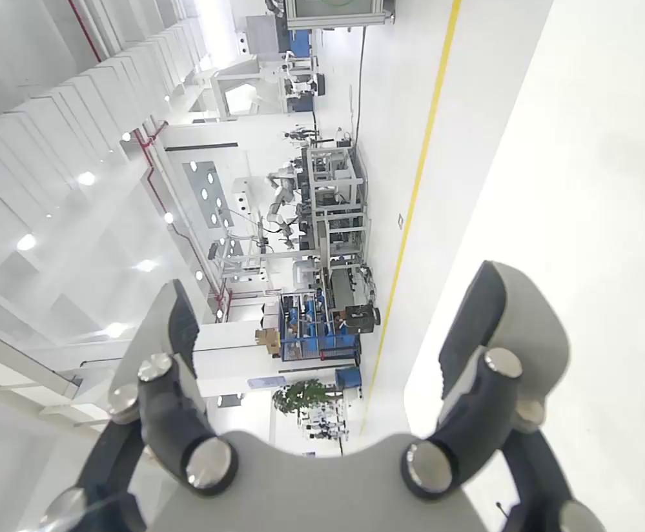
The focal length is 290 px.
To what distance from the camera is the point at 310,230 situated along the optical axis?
16.569 feet

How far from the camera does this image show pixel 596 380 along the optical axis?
249 mm

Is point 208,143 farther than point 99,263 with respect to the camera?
Yes

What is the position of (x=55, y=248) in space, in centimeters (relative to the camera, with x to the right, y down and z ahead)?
(-451.4, -30.7, 483.2)

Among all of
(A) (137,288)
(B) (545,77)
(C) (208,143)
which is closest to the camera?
(B) (545,77)

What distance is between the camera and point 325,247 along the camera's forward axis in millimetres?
4487

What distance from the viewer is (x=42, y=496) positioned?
5175 millimetres

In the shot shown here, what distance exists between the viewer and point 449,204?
185.0 cm

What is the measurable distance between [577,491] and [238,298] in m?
8.379

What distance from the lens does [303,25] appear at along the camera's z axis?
7.903ft

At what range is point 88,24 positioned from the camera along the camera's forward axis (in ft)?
17.981

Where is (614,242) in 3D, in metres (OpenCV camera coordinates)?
(0.226, -0.019, 0.224)

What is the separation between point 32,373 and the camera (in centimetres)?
478.4

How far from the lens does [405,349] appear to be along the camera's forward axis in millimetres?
3009

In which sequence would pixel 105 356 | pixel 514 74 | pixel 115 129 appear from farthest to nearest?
pixel 105 356, pixel 115 129, pixel 514 74

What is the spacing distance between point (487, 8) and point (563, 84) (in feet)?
5.106

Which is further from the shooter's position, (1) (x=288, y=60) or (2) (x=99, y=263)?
(1) (x=288, y=60)

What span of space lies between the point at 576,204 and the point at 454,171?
1675 mm

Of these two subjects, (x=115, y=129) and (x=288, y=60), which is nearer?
(x=115, y=129)

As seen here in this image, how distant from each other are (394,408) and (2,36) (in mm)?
7647

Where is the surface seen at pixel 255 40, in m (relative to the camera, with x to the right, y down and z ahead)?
(-1.605, -5.419, 6.792)

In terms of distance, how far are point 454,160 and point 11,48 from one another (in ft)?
21.750

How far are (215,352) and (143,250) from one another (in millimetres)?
2935
